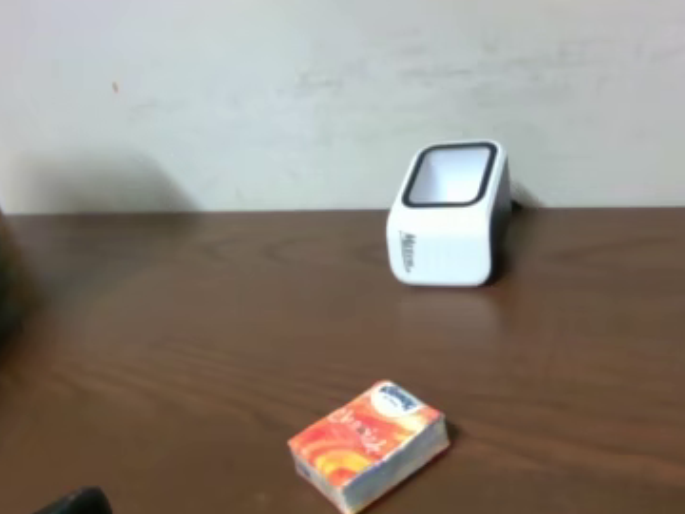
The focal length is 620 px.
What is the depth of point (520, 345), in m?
0.425
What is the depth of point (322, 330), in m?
0.489
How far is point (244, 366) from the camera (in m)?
0.464
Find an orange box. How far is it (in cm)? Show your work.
Position in the image: (368, 444)
Opposite edges: (344, 407), (399, 482)
Apparent span = sqrt((399 - 344)^2 + (482 - 407)^2) = 93 px
Physical span ≈ 5.3 cm
Distance from the camera = focal length * physical span / apparent span = 620 * 5.3 / 93 = 35.3 cm
